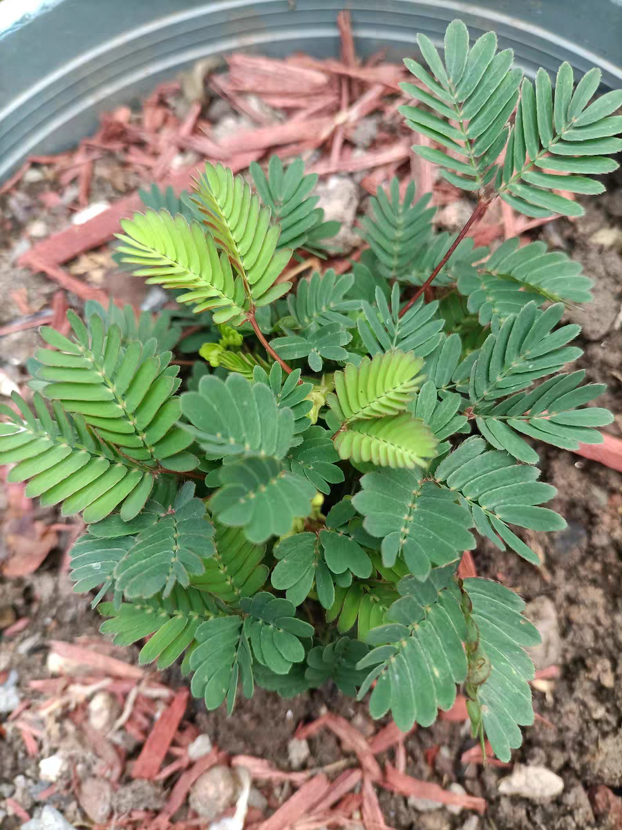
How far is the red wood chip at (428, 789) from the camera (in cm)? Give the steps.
Edge pixels: (384, 775), (483, 811)
True span: about 3.4 cm
Span in the image = sqrt((483 - 384)^2 + (811 - 775)^2) = 105 px
Focal length: about 620 px
Depth = focal length * true span / span in the image = 620 * 3.4 / 105 = 20.1 cm
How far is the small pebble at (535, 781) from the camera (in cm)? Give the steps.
Edge pixels: (501, 779), (561, 793)
True span: about 2.0 cm
Span in the image = sqrt((561 - 501)^2 + (793 - 779)^2) = 62 px
Depth = focal length * true span / span in the image = 620 * 2.0 / 62 = 20.0 cm
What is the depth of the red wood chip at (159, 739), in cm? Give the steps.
Edge pixels: (186, 688), (140, 779)
True span: about 3.5 cm
Span in the image = sqrt((186 - 140)^2 + (779 - 688)^2) = 102 px
Depth = focal length * true span / span in the image = 620 * 3.5 / 102 = 21.3 cm
